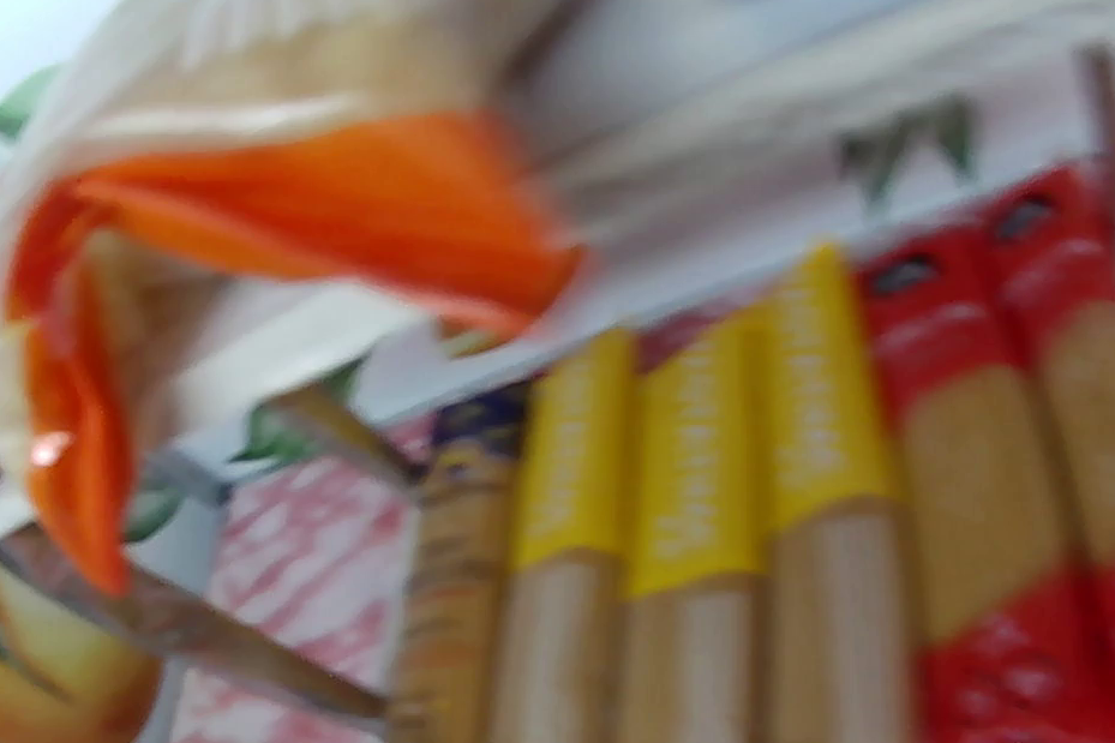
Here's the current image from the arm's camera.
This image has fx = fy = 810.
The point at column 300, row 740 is 0cm above the tabletop.
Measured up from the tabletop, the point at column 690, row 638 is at 10cm.
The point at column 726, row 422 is 10cm above the tabletop.
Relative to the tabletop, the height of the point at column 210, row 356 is 35cm.
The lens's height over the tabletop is 40cm.
